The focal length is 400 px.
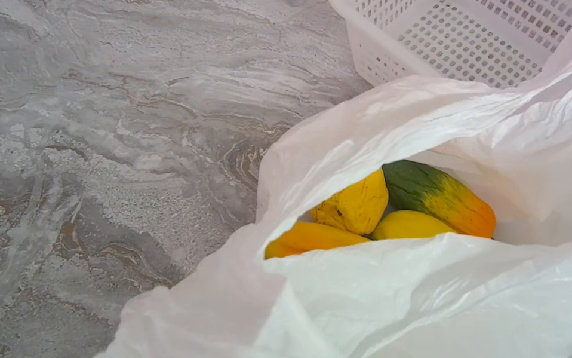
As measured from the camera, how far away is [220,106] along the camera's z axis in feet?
1.43

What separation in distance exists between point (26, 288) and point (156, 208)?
4.26 inches

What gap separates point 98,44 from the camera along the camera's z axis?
47.1 centimetres

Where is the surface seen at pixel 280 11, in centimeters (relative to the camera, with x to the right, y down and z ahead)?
(-0.3, -19.3, 49.7)

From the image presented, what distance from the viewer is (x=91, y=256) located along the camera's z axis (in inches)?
14.57

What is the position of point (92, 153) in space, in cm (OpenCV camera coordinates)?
(-17.6, -2.3, 41.3)

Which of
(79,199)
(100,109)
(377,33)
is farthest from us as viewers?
(100,109)

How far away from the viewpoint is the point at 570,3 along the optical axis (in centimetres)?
41.1

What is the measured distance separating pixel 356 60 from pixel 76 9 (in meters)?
0.32

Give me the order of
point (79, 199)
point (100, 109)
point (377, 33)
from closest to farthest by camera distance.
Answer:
point (377, 33)
point (79, 199)
point (100, 109)

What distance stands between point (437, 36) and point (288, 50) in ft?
0.61

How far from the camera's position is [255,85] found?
1.471ft

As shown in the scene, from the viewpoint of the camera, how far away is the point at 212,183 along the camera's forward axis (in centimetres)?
39.8

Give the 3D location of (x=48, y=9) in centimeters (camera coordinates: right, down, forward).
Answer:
(-25.6, -17.6, 49.2)

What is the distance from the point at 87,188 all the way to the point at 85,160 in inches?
1.12

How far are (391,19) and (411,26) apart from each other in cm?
3.3

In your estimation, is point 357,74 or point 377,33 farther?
point 357,74

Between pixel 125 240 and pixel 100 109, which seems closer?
pixel 125 240

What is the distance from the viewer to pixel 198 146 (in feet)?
1.36

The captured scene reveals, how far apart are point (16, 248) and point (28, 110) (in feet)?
0.43

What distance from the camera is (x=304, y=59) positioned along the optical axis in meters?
0.46

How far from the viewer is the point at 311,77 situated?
453 mm

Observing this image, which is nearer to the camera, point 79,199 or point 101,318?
point 101,318
